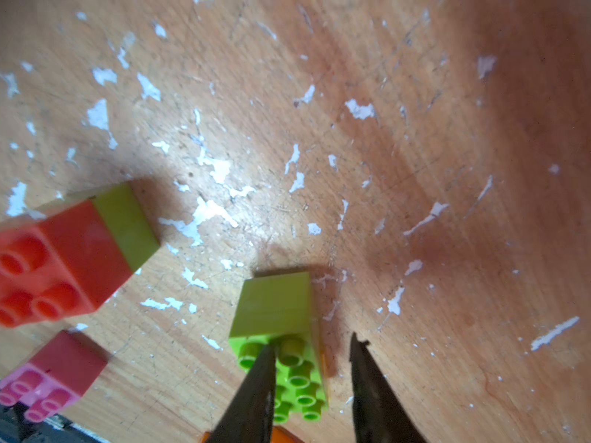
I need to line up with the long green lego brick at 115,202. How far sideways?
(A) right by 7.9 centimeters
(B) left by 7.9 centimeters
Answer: B
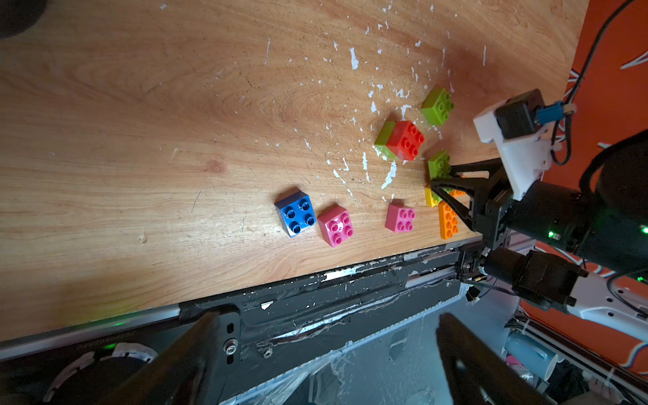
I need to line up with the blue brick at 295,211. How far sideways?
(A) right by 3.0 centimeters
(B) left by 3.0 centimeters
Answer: B
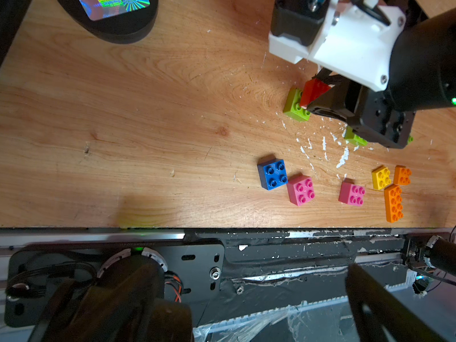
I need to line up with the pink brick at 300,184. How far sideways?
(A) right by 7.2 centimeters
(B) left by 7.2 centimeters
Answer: A
